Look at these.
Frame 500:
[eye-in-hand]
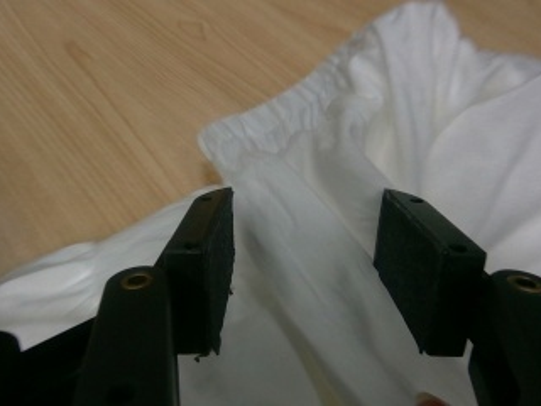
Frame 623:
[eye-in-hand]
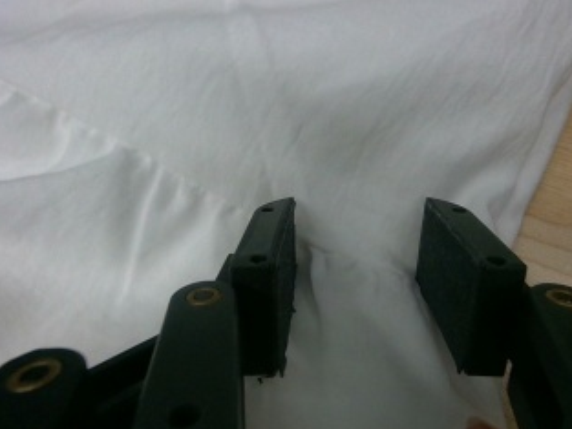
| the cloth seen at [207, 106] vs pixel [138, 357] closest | pixel [138, 357] |
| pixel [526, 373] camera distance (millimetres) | 62 |
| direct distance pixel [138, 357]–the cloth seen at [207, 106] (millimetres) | 86 |
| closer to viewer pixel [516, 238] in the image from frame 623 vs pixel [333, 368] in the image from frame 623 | pixel [333, 368] in the image from frame 623 |
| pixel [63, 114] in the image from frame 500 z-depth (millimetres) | 184 |
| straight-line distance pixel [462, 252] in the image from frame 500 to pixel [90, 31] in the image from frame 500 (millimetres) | 226 |
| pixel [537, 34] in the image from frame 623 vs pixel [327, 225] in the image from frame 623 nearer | pixel [327, 225] in the image from frame 623 |
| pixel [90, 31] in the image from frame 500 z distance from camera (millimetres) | 210 |
